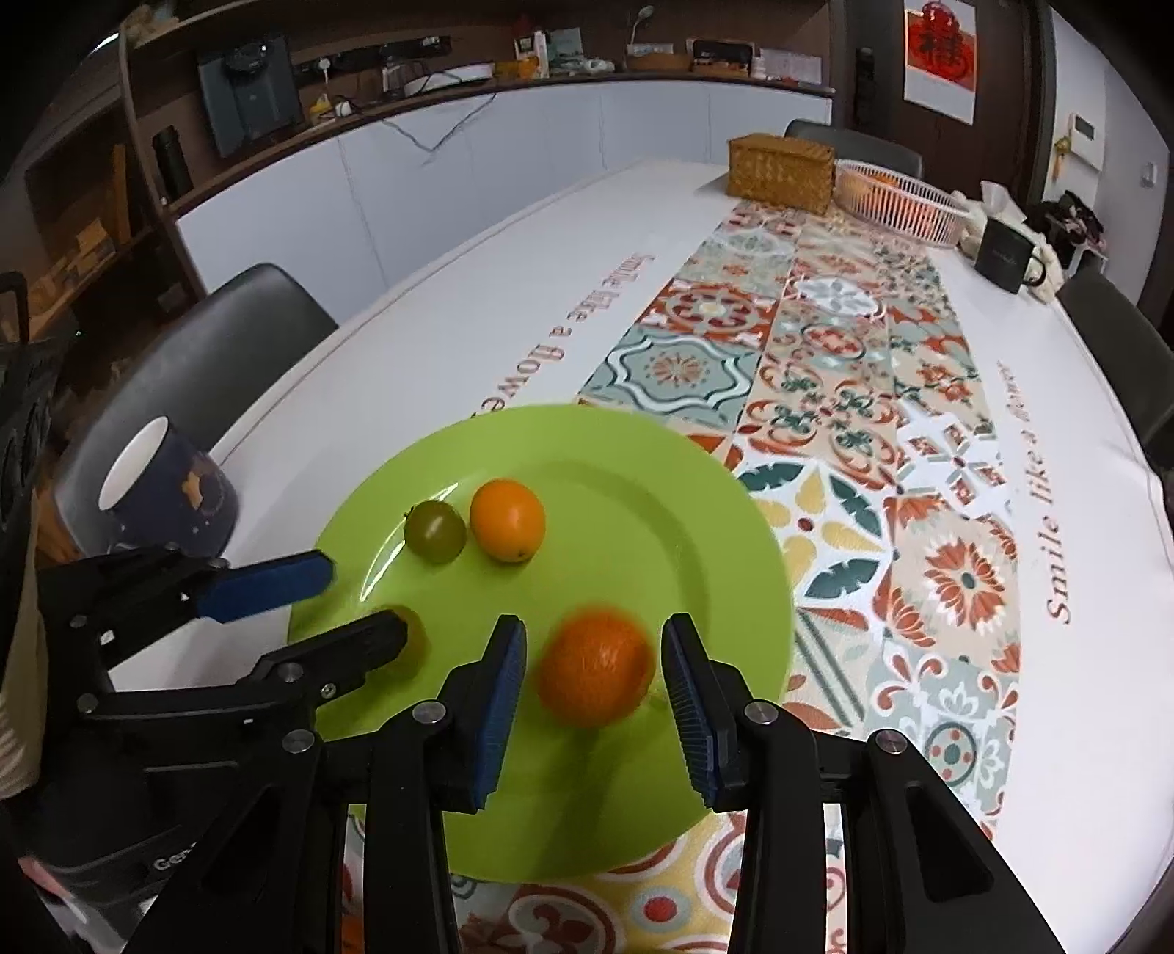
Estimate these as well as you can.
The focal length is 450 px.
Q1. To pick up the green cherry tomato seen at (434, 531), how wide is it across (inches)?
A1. 1.2 inches

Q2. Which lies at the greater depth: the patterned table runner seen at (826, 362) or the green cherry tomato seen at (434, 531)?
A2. the patterned table runner

